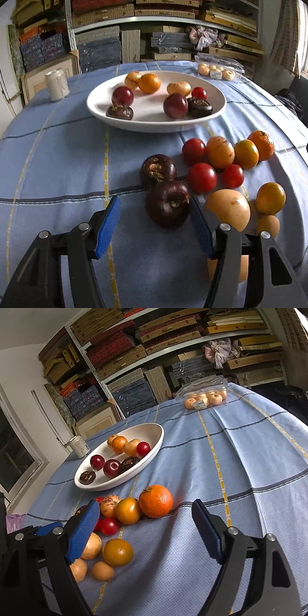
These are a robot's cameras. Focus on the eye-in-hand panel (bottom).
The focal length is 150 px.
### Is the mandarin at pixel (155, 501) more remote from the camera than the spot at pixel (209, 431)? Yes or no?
no

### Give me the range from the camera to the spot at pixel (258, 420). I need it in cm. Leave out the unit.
25.0

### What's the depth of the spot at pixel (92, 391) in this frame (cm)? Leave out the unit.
138.2

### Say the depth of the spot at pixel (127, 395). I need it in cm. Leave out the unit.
134.5

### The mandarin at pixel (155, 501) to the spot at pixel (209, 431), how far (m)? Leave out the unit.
0.210

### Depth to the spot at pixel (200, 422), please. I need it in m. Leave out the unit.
0.357

